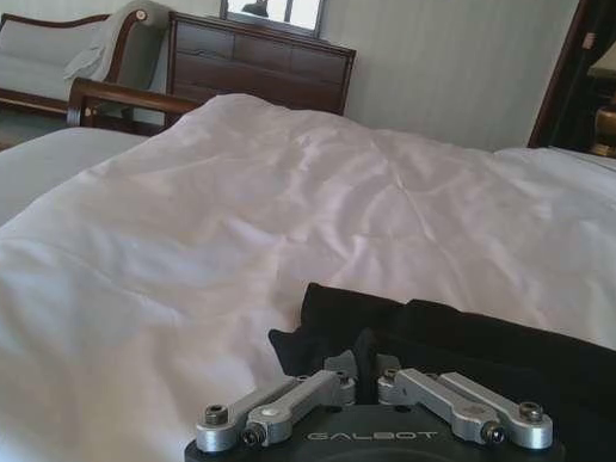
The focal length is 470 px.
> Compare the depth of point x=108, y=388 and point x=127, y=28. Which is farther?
That would be point x=127, y=28.
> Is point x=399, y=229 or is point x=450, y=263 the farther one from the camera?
I'd go with point x=399, y=229.
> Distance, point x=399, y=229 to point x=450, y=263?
Looks like 10.9 centimeters.
